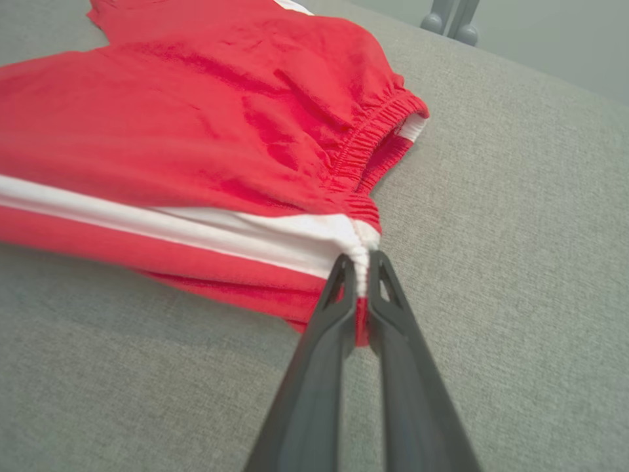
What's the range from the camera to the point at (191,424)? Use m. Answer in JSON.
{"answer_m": 0.168}
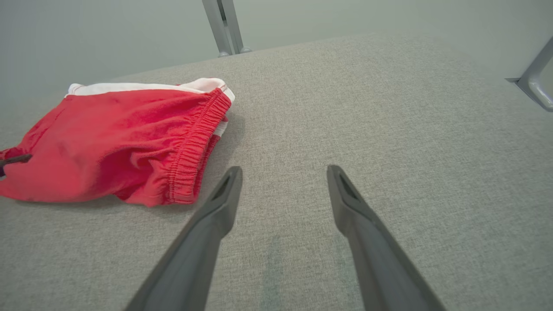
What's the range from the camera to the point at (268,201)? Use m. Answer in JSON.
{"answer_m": 0.182}
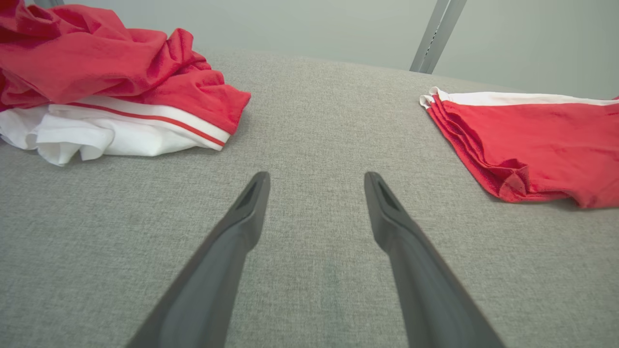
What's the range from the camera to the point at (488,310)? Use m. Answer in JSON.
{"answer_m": 0.139}
